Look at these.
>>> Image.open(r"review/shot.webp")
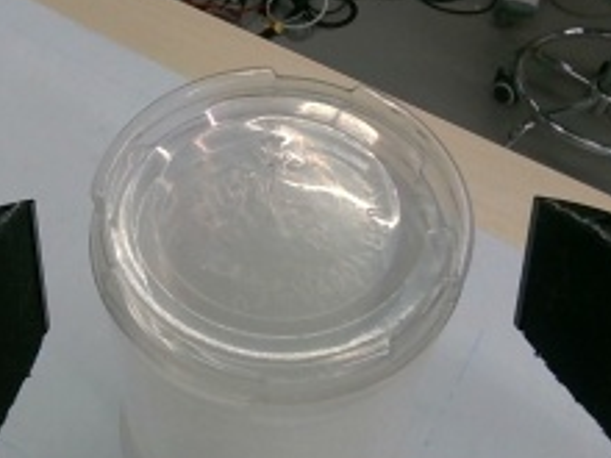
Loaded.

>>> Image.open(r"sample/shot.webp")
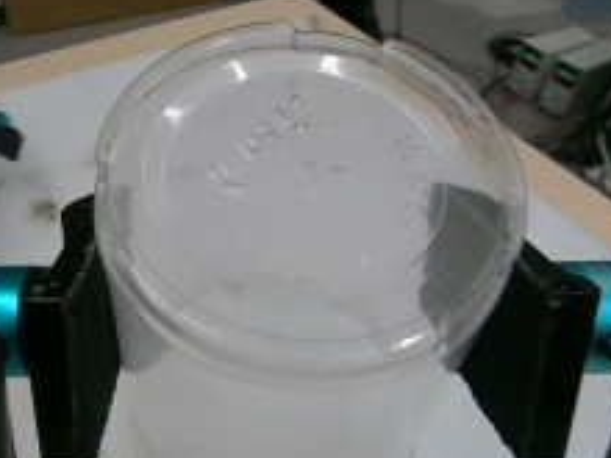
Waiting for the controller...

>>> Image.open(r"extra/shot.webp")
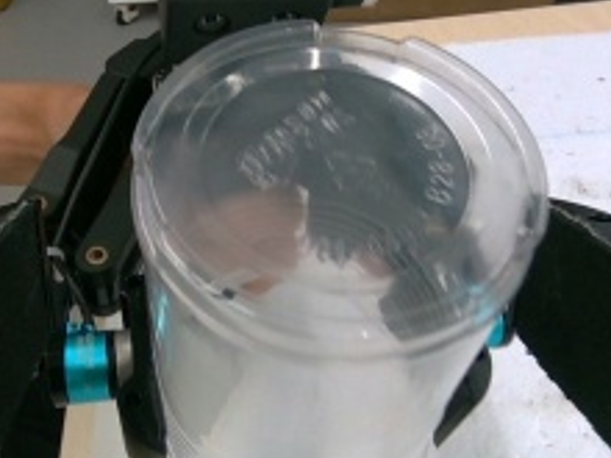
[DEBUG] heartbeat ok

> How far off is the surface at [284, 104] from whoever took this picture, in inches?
~3 in.
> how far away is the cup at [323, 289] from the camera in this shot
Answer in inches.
~3 in.
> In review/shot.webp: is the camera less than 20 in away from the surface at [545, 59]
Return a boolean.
False
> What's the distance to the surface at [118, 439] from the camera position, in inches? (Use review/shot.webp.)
~9 in.
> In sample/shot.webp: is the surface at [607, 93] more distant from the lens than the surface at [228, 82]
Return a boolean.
True
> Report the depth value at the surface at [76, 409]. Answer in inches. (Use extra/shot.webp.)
~11 in.
